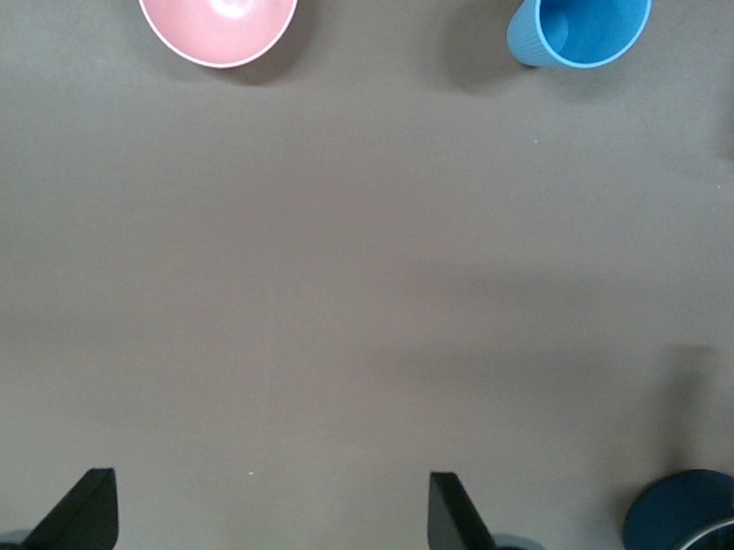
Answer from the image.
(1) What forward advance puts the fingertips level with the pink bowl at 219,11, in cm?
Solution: Something like 34.3 centimeters.
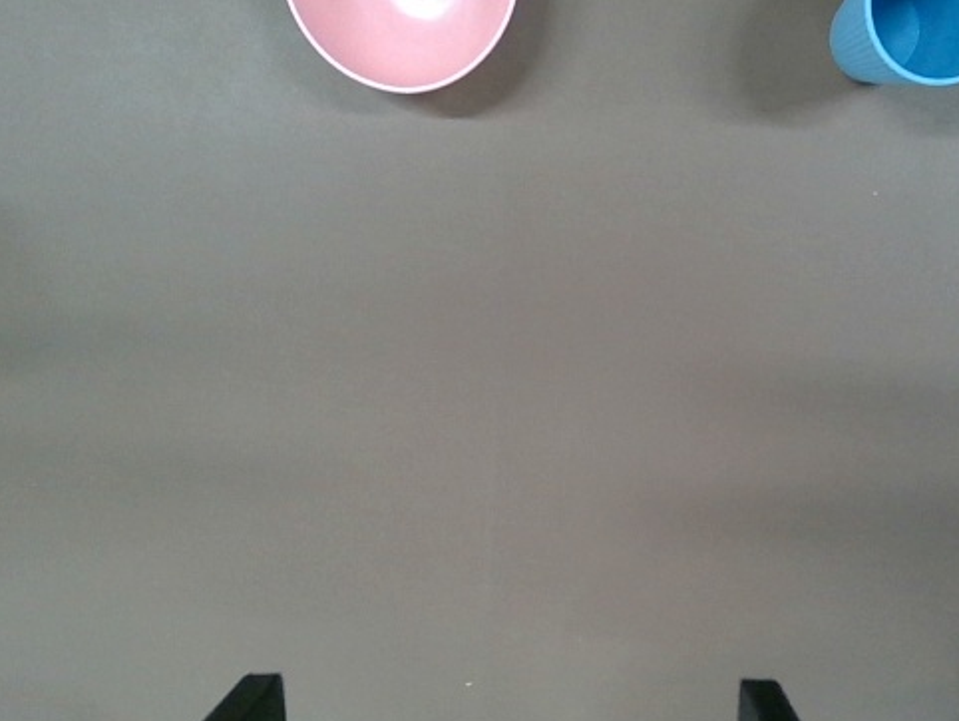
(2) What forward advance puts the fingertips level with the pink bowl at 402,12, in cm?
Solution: Something like 33.9 centimeters.
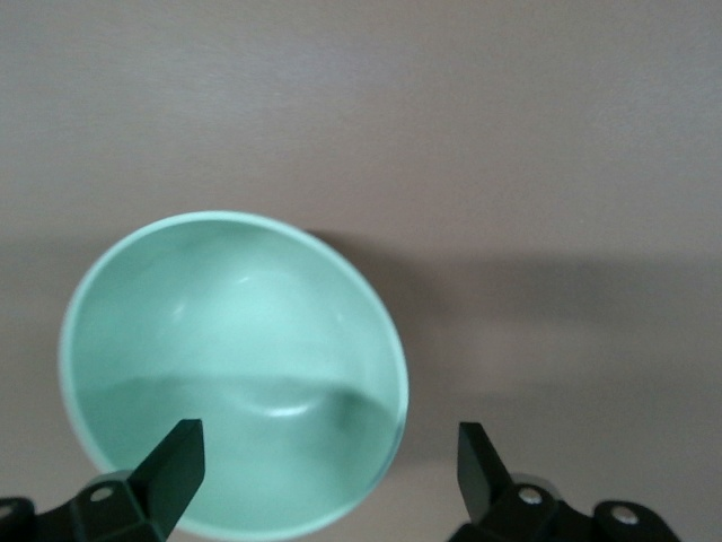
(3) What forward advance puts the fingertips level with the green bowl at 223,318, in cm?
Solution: Something like 5.0 centimeters.
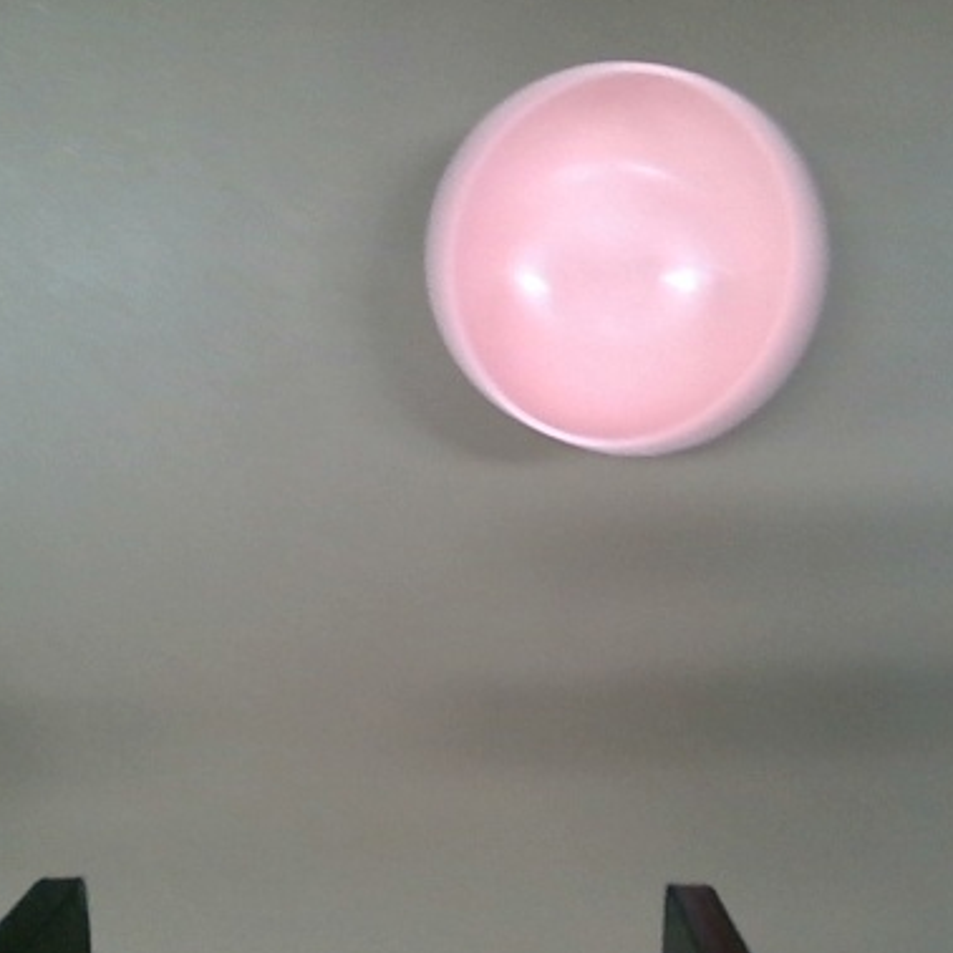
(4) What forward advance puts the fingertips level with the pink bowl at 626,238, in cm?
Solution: Something like 24.4 centimeters.
